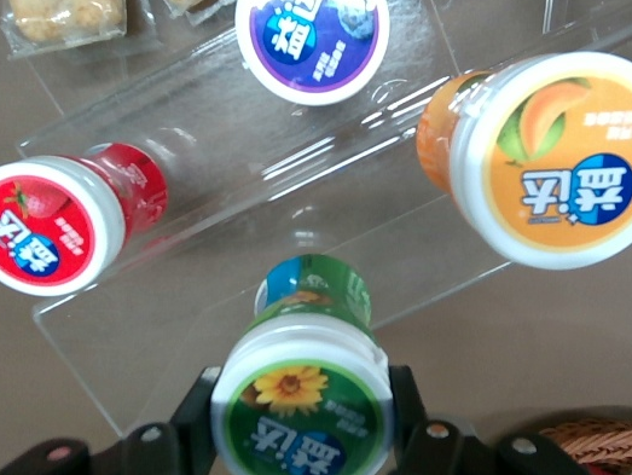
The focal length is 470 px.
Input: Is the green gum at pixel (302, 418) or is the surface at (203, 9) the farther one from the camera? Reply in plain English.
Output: The surface at (203, 9) is deeper.
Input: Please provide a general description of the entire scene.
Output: Several plastic containers with white-rimmed lids and colorful labels are arranged on and around a clear, transparent sheet-like object on a brownish surface. A black gripper at the bottom of the view is positioned around one of the containers. Clear packages are partly visible at the top left, and a woven brown object appears at the bottom right.
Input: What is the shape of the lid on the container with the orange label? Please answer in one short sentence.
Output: The lid is round.
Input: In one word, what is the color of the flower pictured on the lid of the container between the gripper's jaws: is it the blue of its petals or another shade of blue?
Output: Yellow.
